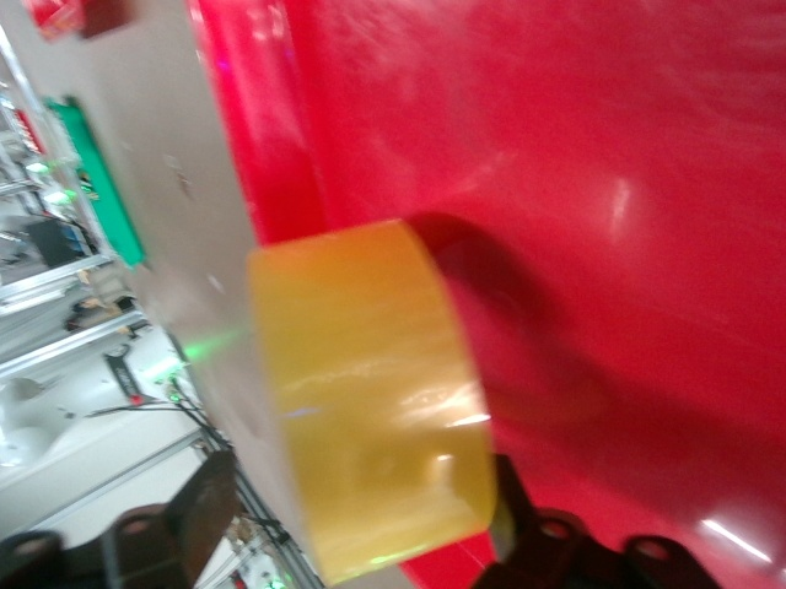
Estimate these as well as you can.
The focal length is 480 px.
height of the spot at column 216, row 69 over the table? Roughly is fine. ~30 millimetres
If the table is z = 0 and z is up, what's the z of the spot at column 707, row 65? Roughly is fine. ~0 millimetres
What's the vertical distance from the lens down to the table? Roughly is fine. ~104 millimetres
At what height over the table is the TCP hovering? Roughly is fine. ~57 millimetres
